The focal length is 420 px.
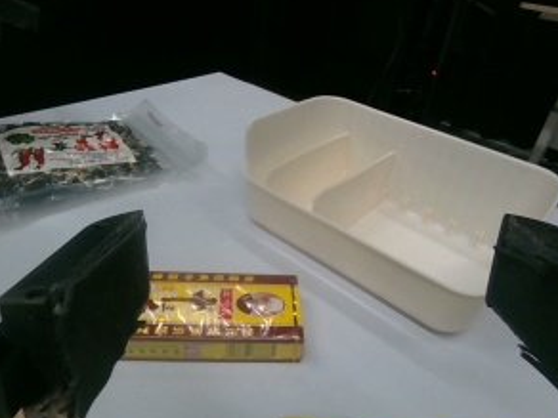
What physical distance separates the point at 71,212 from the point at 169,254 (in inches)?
4.47

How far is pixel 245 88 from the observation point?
0.702 metres

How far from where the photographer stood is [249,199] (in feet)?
1.233

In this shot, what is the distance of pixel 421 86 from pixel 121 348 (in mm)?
1921

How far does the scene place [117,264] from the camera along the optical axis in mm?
77

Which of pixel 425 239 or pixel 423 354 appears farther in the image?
pixel 425 239

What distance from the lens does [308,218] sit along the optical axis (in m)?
0.329

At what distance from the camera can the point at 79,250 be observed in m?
0.074

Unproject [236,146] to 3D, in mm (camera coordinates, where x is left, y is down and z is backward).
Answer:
(55, -80, -528)

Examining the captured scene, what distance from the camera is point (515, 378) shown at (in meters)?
0.274

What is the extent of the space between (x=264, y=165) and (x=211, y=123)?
0.217 metres

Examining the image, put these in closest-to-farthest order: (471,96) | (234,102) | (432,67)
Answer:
(234,102) → (432,67) → (471,96)

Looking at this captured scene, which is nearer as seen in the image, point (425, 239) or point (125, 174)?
point (425, 239)

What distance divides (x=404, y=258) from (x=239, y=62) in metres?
1.476

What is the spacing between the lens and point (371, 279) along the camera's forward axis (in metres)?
0.313

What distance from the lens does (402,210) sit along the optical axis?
41.6 centimetres

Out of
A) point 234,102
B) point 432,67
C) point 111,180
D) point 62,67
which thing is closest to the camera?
point 111,180

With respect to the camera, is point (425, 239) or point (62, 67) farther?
point (62, 67)

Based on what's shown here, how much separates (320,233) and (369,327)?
0.261ft

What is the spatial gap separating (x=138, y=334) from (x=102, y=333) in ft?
0.642

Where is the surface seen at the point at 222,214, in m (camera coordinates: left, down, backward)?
(0.055, 0.006, -0.403)

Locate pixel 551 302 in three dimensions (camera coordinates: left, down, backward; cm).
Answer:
(-4.9, 1.7, -7.4)

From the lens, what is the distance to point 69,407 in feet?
0.210
